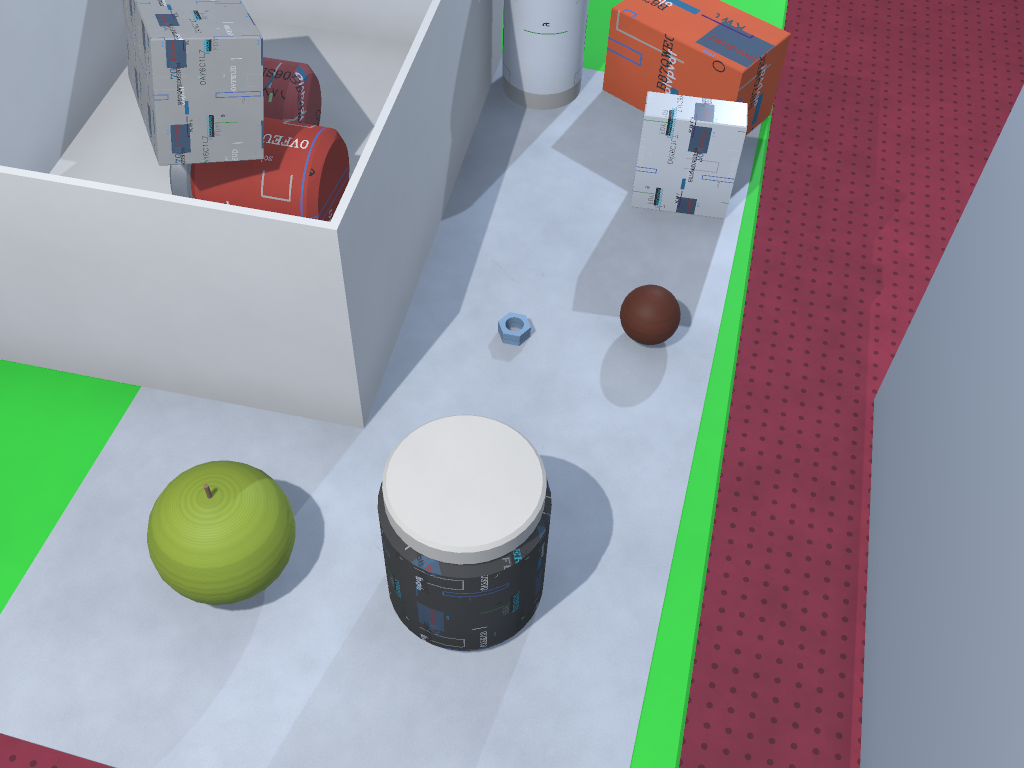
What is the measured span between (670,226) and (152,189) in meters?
0.383

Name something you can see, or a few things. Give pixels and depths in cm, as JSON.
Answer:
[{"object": "jar", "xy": [465, 531], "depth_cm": 51.0}, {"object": "ball", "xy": [650, 314], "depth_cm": 69.6}]

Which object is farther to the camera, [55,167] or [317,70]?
[317,70]

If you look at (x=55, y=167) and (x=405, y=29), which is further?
(x=405, y=29)

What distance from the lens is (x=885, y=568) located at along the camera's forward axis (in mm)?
1261

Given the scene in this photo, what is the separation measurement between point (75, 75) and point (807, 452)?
1017mm

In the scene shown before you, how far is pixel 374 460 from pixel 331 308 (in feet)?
0.372

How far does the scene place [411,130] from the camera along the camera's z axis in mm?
658

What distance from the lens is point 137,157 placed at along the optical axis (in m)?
0.824

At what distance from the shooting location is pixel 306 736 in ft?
1.826

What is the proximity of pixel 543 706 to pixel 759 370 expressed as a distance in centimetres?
104.4

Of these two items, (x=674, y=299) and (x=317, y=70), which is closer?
(x=674, y=299)

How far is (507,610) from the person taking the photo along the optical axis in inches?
21.96

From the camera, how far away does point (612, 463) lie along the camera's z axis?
0.666m

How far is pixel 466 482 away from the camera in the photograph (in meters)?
0.527

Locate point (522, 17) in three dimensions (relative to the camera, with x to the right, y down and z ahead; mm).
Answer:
(8, -276, 817)

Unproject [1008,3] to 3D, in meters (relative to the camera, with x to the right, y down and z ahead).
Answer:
(0.976, -0.748, 2.135)

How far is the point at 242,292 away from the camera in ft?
1.962
